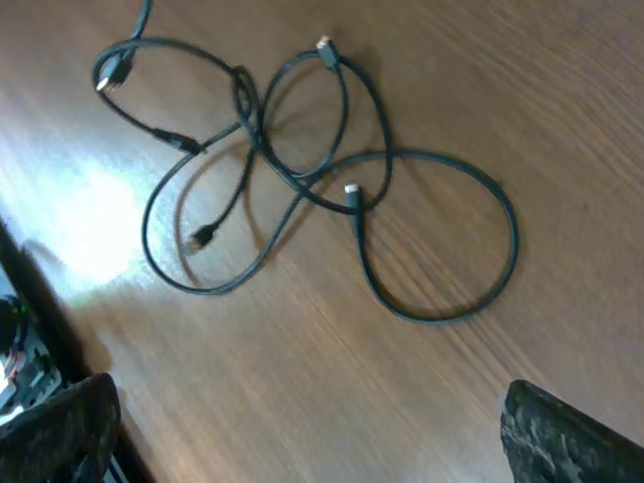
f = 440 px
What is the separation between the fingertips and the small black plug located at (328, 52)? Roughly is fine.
13 in, roughly.
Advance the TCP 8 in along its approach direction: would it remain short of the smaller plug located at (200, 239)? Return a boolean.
True
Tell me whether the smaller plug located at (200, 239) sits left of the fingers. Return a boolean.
True
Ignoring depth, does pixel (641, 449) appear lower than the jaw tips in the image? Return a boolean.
True.
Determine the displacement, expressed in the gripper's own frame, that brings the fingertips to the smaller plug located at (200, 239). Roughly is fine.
It's 5 in to the left, 4 in down and 13 in forward in the gripper's frame.
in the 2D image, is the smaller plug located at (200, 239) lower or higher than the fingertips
The smaller plug located at (200, 239) is higher in the 2D image.
